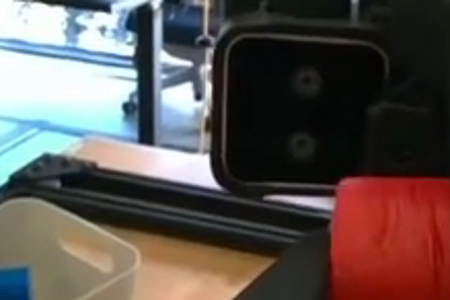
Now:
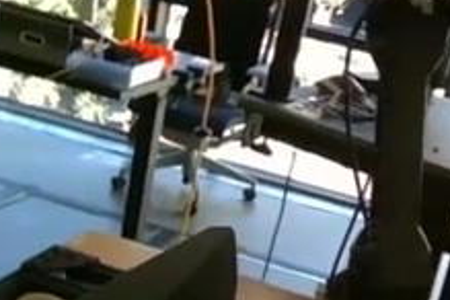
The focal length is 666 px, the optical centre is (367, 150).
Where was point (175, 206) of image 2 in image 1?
[190, 125]
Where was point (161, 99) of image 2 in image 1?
[156, 11]
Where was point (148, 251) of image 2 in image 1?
[154, 152]
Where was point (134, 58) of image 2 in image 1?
out of view
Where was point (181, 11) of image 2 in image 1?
out of view
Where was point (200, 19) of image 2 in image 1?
out of view
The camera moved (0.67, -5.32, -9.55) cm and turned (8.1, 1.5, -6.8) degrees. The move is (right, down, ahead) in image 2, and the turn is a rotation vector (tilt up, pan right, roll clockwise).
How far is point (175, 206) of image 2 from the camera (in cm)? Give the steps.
In image 1: (190, 125)
Lens distortion: small
With the camera's turn undone = (190, 125) rotated by (-8.1, -1.5, 6.8) degrees = (169, 197)
Shift in y = 197 - 206 = -9 px, too small to triangulate
Estimated depth ≈ 303.8 cm
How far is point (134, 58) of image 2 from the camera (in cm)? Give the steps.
In image 1: out of view, so can't triangulate
Estimated depth ≈ 211.2 cm
